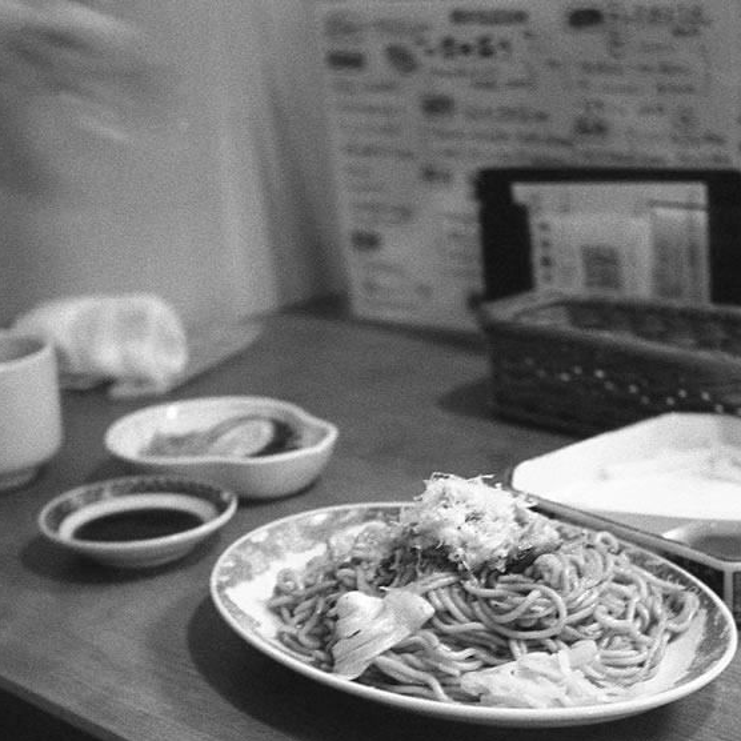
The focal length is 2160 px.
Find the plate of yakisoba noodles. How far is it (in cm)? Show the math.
Location: (475, 609)
Edges: (216, 576), (735, 643)
Span in the image = √((735 − 216)² + (643 − 576)²) = 523 px
Physical span ≈ 23.8 cm
Depth = focal length × physical span / span in the image = 2160 × 23.8 / 523 = 98.3 cm
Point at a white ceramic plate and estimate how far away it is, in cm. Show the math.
Location: (312, 536)
Edges: (216, 579), (715, 675)
Span in the image = √((715 − 216)² + (675 − 579)²) = 508 px
Physical span ≈ 24.3 cm
Depth = focal length × physical span / span in the image = 2160 × 24.3 / 508 = 103.3 cm
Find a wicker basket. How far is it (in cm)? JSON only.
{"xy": [720, 365], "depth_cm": 121.5}
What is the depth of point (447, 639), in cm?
97.3
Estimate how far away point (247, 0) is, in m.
1.62
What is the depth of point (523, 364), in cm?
131.3
